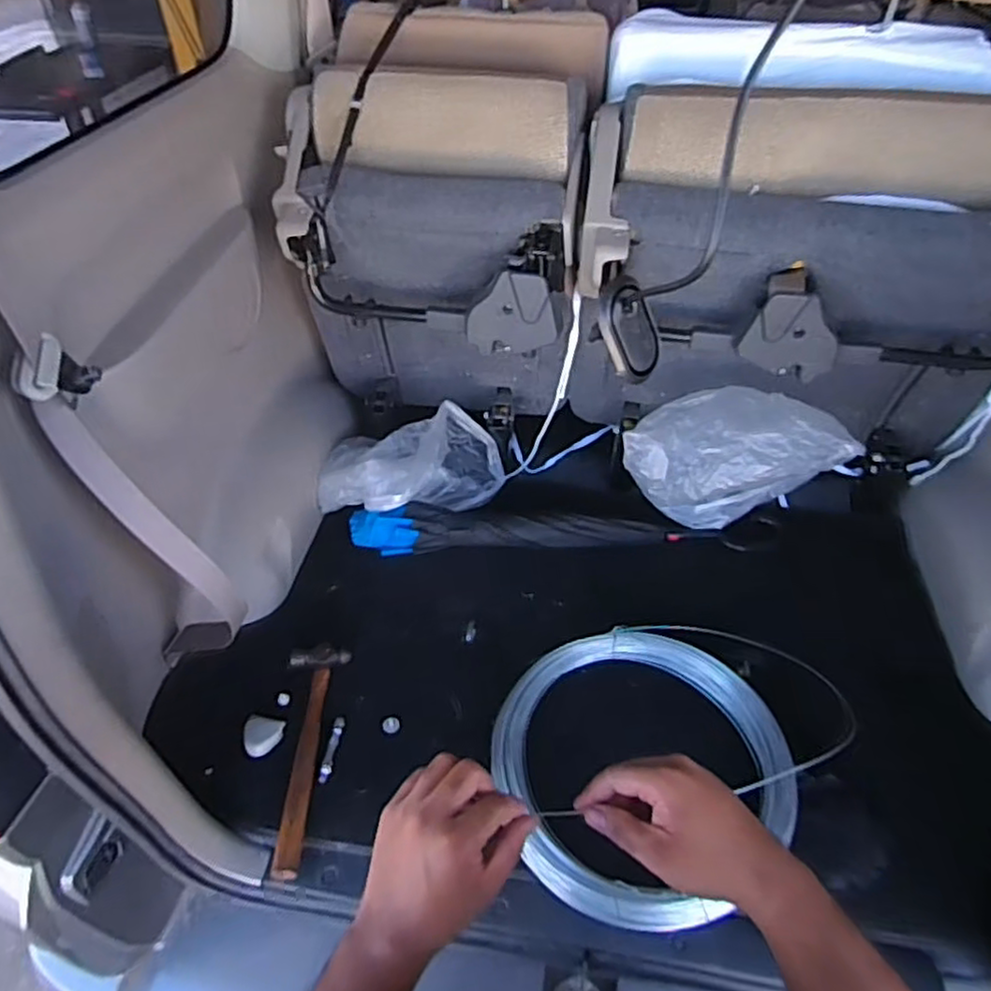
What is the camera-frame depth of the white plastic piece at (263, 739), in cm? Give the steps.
Opposite edges: (258, 715), (258, 758)
Real size parallel to the image plane ≈ 6.4 cm
Size in the image = 758 − 715 = 43 px
Focal length ≈ 690 px
Distance from the camera = focal length × real size / size in the image = 690 × 6.4 / 43 = 102.7 cm
